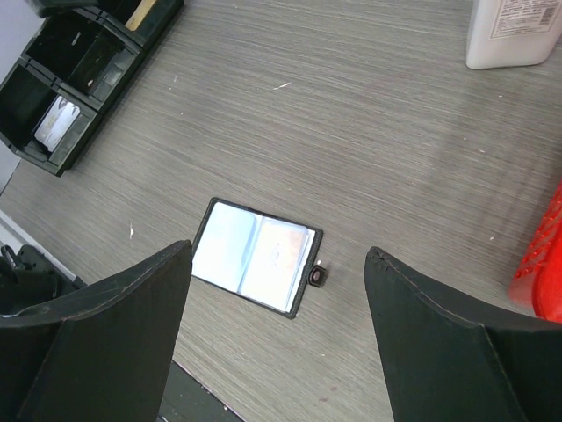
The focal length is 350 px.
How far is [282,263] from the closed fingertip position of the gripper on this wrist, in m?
0.245

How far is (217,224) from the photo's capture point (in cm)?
43.4

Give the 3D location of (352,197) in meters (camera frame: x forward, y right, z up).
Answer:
(0.387, 0.079, 0.015)

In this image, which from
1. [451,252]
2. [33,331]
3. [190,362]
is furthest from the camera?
[190,362]

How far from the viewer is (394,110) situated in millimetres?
394

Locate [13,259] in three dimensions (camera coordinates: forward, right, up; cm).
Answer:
(53.2, -42.0, -7.7)

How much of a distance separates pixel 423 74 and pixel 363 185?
0.147 m

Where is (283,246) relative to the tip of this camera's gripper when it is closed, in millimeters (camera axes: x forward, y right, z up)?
(245, 4, -23)

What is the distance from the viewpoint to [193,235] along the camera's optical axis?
45.0cm

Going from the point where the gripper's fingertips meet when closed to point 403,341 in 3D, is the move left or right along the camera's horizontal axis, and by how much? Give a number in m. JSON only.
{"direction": "right", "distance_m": 0.039}

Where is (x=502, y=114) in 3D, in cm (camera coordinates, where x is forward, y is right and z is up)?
(35.2, 22.8, 9.9)

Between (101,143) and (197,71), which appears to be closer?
(197,71)

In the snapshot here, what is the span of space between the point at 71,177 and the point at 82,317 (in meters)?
0.583

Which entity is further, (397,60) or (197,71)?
(197,71)

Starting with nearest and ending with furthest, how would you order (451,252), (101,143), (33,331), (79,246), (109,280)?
(33,331) → (109,280) → (451,252) → (79,246) → (101,143)

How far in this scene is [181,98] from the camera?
0.517 m

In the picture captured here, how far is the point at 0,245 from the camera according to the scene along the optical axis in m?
0.578

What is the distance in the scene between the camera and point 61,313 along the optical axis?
0.072m

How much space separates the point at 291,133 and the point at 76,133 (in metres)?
0.344

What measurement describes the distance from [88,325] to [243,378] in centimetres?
34.9

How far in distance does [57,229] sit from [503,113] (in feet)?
2.066

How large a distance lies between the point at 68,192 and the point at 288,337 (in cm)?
43.1

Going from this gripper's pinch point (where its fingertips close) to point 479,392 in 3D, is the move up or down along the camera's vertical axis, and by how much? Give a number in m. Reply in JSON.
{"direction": "down", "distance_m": 0.017}

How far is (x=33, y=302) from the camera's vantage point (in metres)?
0.459

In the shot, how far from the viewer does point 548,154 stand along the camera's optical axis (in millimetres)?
328

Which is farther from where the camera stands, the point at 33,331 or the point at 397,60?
the point at 397,60

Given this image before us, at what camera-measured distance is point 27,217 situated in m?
0.574
